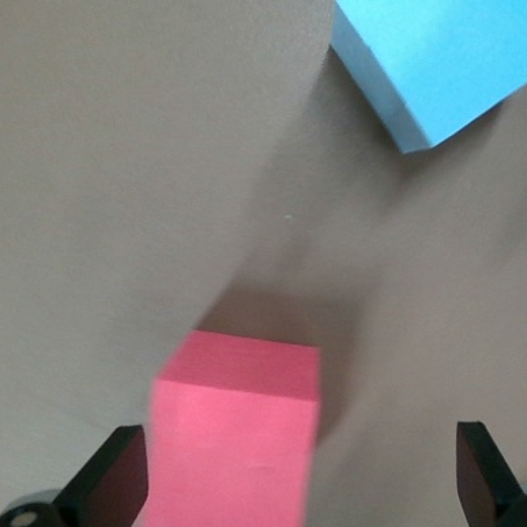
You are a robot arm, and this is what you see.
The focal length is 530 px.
<question>After rotating the image 360 degrees, does the red block @ (236,458) appear to the left of the light blue block @ (456,29)?</question>
<answer>yes</answer>
<question>Which way, left or right, is the correct direction to pan the camera to centre the light blue block @ (456,29)?</question>
<answer>right</answer>
